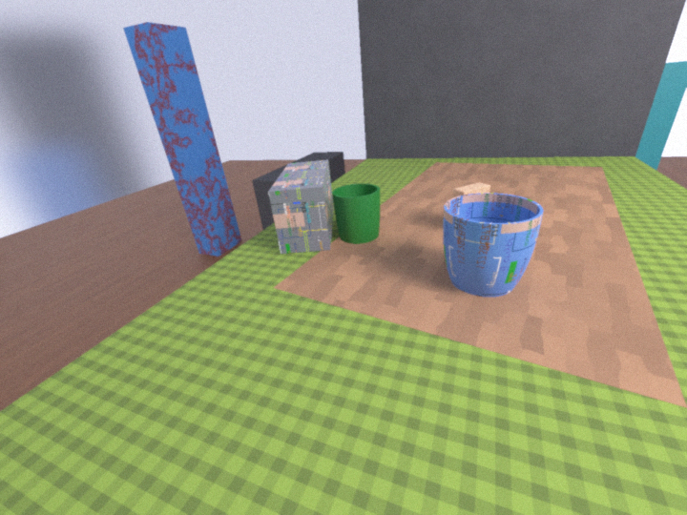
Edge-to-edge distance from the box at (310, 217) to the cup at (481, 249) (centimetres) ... 15.6
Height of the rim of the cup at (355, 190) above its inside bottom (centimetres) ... 6.2
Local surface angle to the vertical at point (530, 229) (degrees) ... 1
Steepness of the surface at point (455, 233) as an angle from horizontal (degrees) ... 89
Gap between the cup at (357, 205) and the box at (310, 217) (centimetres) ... 0.8
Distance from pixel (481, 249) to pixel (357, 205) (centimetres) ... 18.6
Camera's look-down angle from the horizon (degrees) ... 28
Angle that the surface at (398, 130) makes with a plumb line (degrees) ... 0
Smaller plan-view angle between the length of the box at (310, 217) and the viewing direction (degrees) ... 3
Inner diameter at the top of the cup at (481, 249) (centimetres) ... 8.3
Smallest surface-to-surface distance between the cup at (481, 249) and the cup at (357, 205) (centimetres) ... 11.7
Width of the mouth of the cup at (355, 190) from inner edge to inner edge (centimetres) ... 6.1
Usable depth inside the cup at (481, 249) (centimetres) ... 8.3
